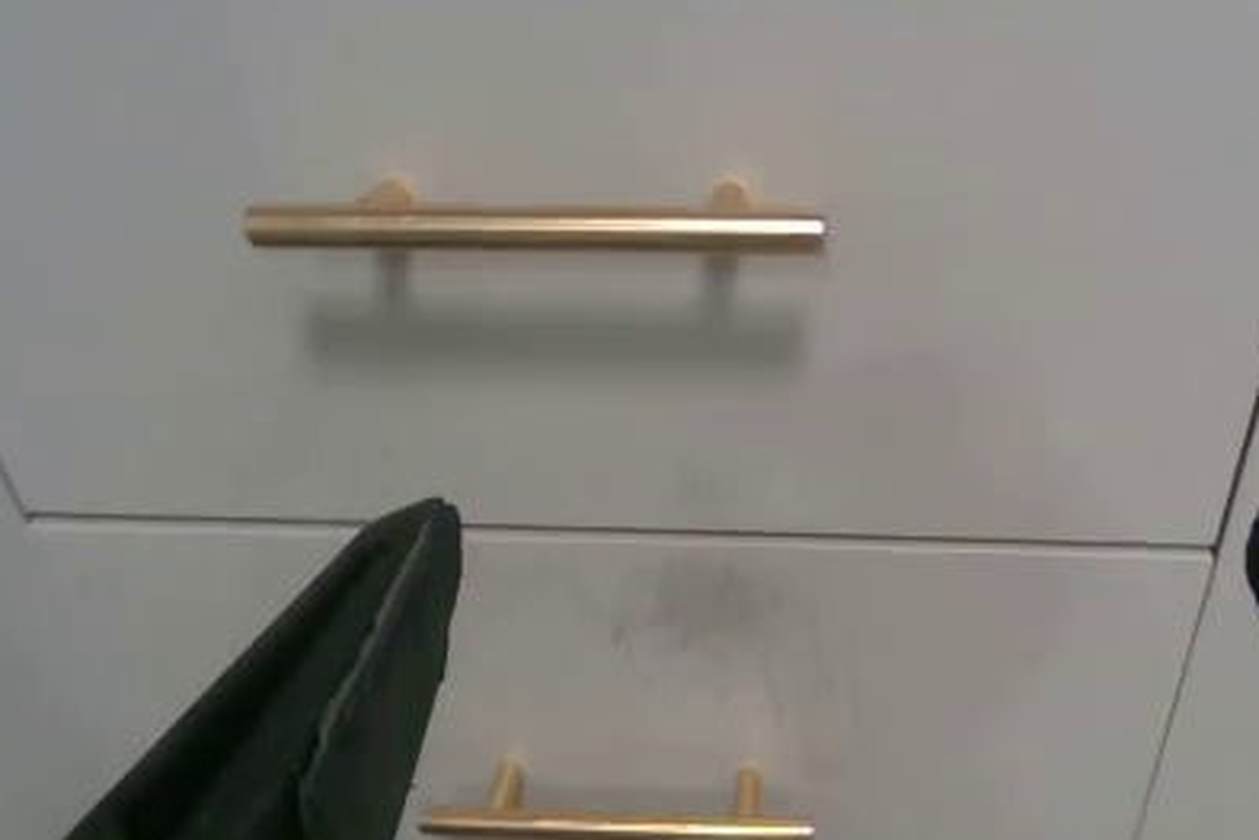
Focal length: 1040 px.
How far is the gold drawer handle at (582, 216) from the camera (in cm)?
28.2
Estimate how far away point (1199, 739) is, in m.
0.427
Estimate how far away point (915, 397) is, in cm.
34.4
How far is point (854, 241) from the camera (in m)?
0.311
